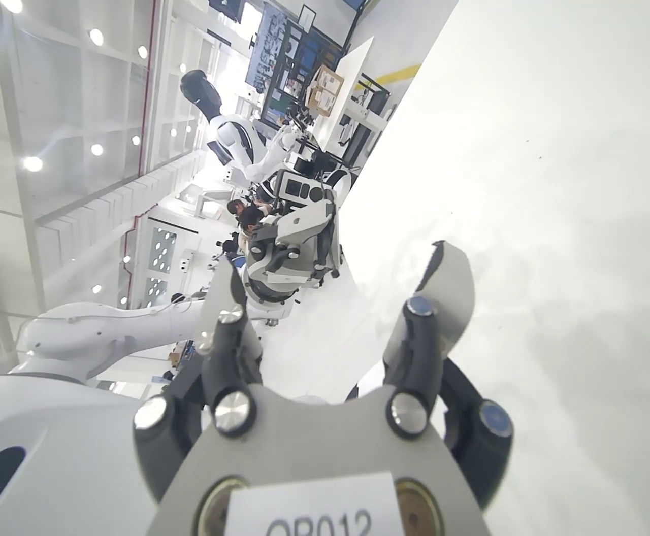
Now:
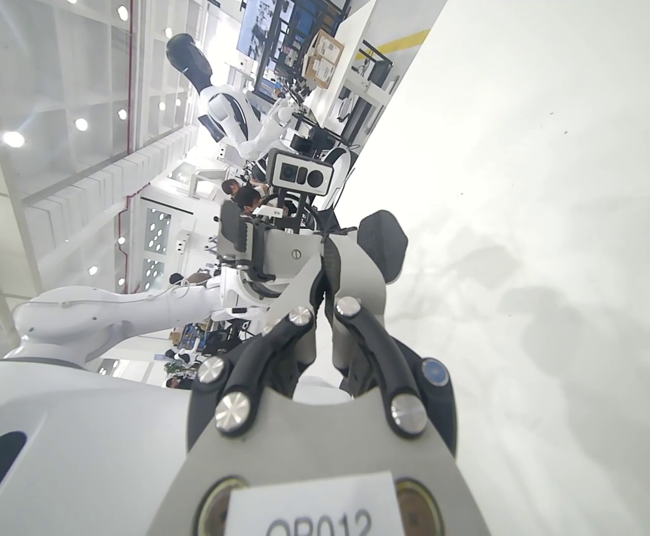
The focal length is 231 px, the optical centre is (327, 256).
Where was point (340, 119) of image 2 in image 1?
[341, 143]
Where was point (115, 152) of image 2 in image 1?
[126, 174]
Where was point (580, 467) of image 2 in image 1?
[574, 477]
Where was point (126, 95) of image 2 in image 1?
[140, 123]
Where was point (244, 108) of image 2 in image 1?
[250, 135]
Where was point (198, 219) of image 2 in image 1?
[203, 238]
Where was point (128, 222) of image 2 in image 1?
[134, 241]
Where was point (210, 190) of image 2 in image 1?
[216, 210]
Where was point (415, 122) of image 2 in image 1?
[408, 146]
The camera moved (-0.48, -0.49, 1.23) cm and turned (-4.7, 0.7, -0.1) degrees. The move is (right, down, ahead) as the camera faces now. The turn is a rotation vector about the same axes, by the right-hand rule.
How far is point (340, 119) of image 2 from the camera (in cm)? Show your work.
In image 1: (341, 143)
Lens distortion: small
Without the rotation = (341, 143) rotated by (4.7, -0.7, 0.1) degrees = (339, 119)
Parallax in x = 339 - 340 = -1 px, too small to triangulate
Depth by eye ~ 237.5 cm
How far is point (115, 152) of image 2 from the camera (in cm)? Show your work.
In image 1: (126, 174)
Lens distortion: too large to triangulate
Depth by eye ~ 426.2 cm
